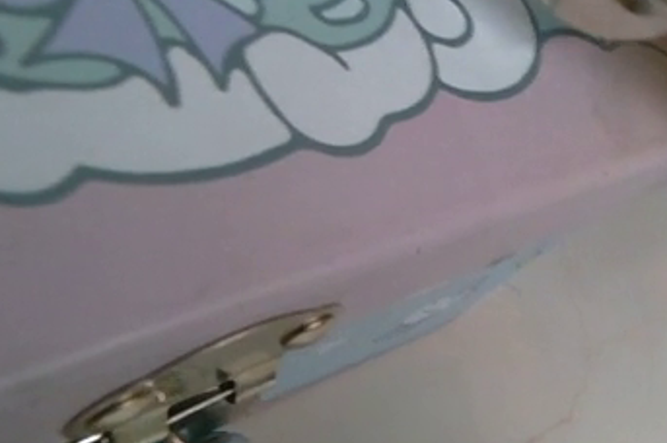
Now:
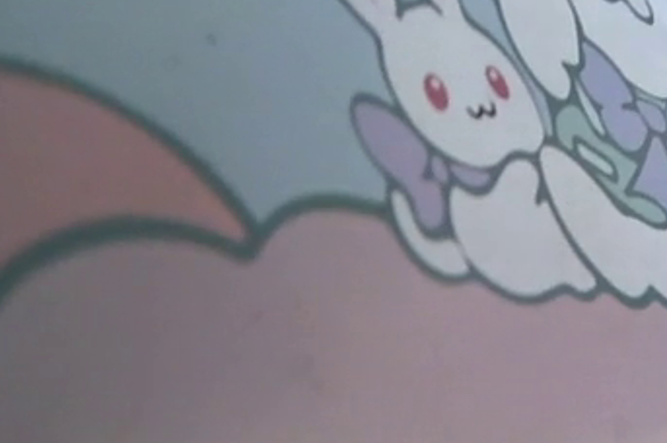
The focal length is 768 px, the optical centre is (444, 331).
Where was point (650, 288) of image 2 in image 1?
moved
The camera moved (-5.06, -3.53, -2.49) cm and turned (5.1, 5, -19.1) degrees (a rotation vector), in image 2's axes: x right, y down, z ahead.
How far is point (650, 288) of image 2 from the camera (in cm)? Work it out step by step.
In image 1: it moved, so can't triangulate
Depth ≈ 7.1 cm
